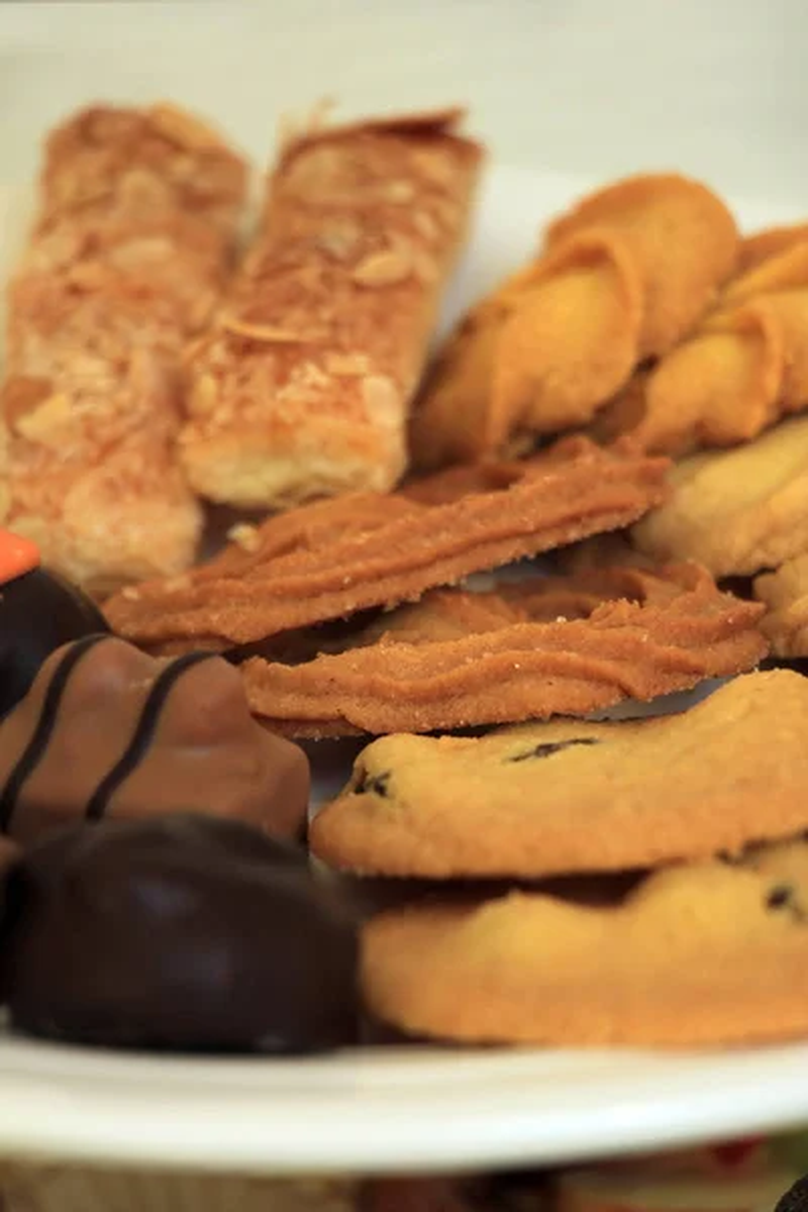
Q: Distance of the shortbread cookie at 394,548 relative to the chocolate chip at 552,748 in centimetres? Return JSON.
A: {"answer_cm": 4.0}
Q: The point at 469,851 is how far from the pastry roll at 332,314 in centimetres? Return JSON.
A: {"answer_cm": 10.3}
Q: Depth of the chocolate chip at 552,748 from the viewer in centimetres? Return JSON.
A: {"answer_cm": 21.8}
Q: Relative to the camera, is the point at 192,827 farther off than the pastry roll at 332,314? Return JSON.
A: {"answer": false}
Q: How far is the shortbread cookie at 394,548 from where the picture was taken in centimetres? Return JSON.
A: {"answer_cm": 24.8}
Q: Of the point at 469,851 and the point at 126,384, is the latter farther from the camera? Return JSON.
A: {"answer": true}
